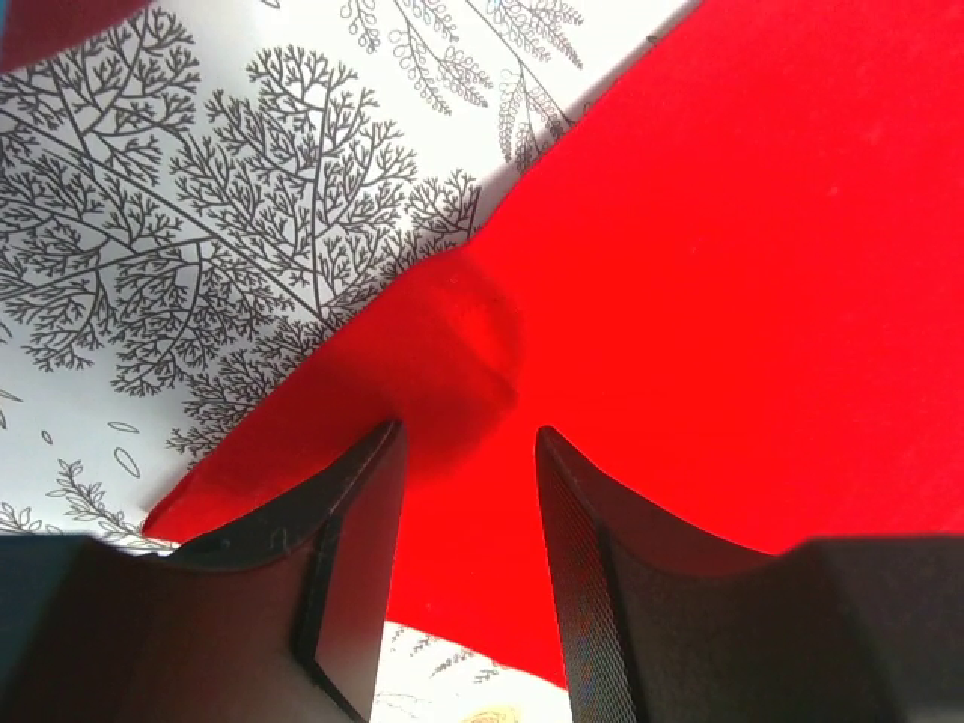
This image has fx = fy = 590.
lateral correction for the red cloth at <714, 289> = right
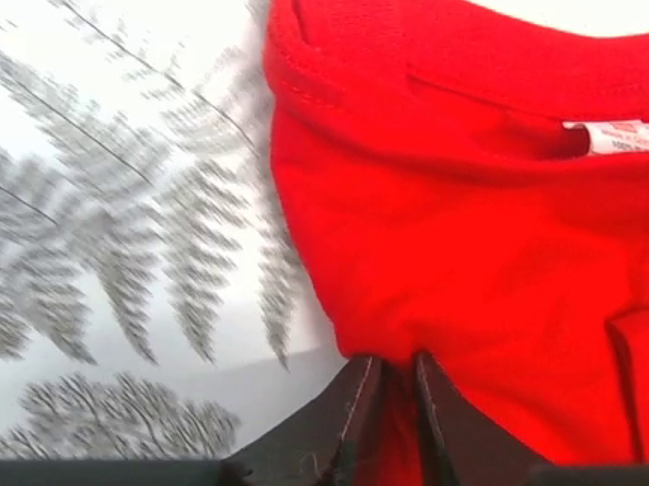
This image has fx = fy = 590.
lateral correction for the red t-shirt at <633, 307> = right
